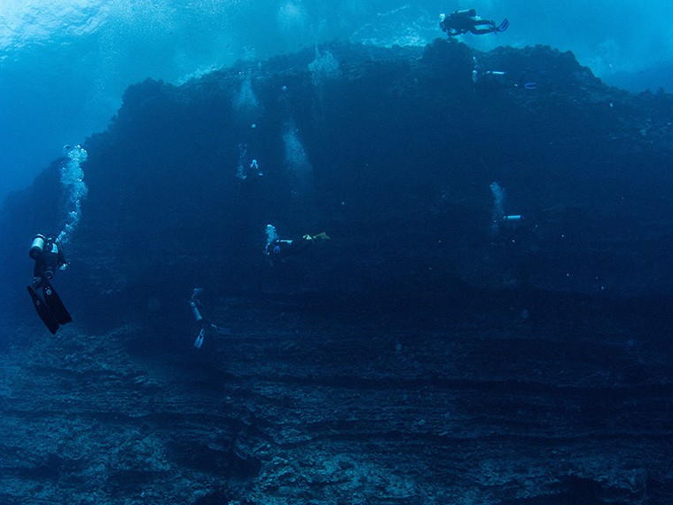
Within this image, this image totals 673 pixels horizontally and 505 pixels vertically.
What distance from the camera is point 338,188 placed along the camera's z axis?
1263 centimetres

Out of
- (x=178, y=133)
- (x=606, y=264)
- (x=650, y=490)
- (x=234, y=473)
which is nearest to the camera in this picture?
(x=650, y=490)

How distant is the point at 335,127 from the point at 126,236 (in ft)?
27.4

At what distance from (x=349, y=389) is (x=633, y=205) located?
926 cm

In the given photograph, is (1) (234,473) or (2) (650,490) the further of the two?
(1) (234,473)

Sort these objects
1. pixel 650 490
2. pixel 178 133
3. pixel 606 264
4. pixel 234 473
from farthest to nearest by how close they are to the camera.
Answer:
1. pixel 178 133
2. pixel 606 264
3. pixel 234 473
4. pixel 650 490

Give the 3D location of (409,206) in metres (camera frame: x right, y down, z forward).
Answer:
(2.16, -1.37, 11.59)

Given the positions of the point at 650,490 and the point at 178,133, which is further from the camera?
the point at 178,133

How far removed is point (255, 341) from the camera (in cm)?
1048

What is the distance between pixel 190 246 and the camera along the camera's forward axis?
42.2 feet

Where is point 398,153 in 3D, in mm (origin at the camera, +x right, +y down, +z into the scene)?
(2025, -3245, 12717)

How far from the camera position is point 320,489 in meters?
7.71

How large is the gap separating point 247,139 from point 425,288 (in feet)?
28.0

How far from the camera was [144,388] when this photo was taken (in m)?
10.6

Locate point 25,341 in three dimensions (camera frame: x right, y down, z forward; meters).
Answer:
(-10.76, 3.07, 13.33)

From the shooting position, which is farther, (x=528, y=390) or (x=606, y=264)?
(x=606, y=264)

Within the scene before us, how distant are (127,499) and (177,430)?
169cm

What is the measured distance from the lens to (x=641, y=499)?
6.99m

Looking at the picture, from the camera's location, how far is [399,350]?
31.5 feet

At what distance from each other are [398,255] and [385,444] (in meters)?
4.83

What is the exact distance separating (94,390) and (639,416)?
13425 millimetres

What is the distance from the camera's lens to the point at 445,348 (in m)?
9.36

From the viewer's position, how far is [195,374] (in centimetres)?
1062
